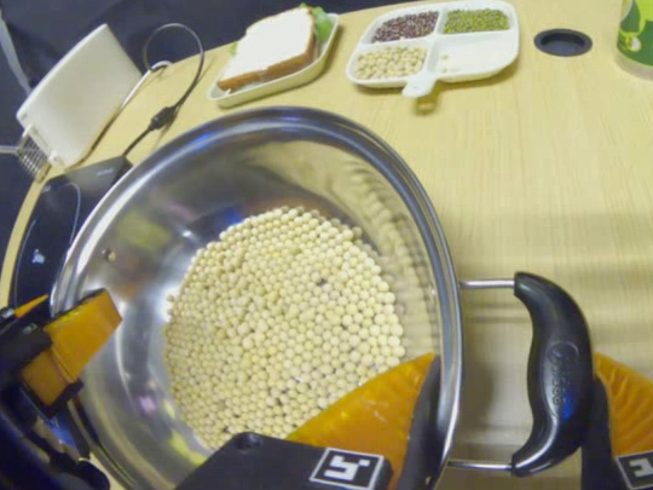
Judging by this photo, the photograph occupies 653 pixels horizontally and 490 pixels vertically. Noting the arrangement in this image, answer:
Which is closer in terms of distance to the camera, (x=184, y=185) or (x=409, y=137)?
(x=184, y=185)

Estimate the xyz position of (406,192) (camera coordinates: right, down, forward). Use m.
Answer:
(0.029, -0.021, 0.137)

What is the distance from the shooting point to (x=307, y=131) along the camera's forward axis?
18.6 cm

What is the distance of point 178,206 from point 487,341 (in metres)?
0.221

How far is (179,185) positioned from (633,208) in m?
0.295

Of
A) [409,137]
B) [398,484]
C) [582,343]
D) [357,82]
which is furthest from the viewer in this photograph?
[357,82]

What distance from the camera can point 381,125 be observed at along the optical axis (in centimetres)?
30.6

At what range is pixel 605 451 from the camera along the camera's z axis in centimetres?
6.0

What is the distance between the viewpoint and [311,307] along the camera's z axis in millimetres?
214

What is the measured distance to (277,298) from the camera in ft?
0.745

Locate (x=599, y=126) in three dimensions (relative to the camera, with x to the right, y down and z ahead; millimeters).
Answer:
(189, -98, 213)

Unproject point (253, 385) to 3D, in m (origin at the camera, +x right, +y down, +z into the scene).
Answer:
(-0.048, 0.086, 0.206)

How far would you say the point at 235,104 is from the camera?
1.364ft

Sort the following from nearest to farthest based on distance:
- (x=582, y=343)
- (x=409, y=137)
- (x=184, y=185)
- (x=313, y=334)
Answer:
(x=582, y=343) → (x=313, y=334) → (x=184, y=185) → (x=409, y=137)

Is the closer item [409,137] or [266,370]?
[266,370]

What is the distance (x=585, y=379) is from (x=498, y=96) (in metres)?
0.268

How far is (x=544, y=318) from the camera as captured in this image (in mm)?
99

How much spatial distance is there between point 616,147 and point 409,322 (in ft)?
0.639

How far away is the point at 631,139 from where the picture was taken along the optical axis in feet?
0.642

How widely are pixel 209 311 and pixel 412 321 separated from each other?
0.135 m

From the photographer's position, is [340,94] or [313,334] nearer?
[313,334]

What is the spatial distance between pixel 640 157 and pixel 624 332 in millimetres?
139

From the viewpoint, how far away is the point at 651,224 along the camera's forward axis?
16.6cm
